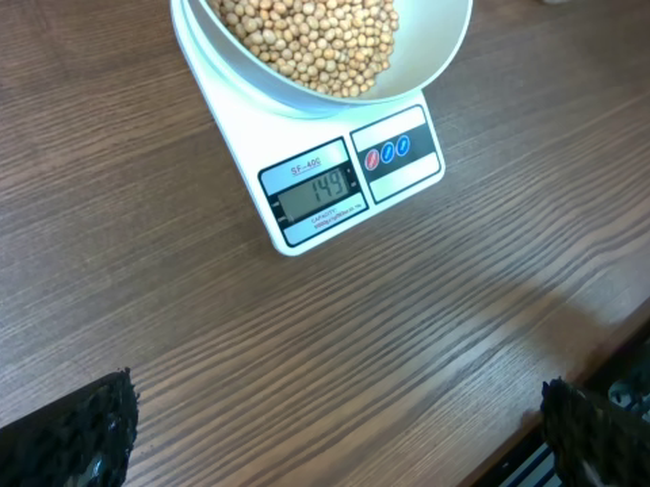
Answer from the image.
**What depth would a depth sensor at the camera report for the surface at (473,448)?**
Around 369 millimetres.

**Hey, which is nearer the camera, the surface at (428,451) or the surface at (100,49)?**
The surface at (100,49).

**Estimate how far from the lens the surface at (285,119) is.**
Around 286 millimetres.

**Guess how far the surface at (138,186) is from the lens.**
Around 278 millimetres.

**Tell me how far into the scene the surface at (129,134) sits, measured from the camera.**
Around 276 millimetres.

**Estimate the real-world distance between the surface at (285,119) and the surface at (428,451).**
Around 280 millimetres.

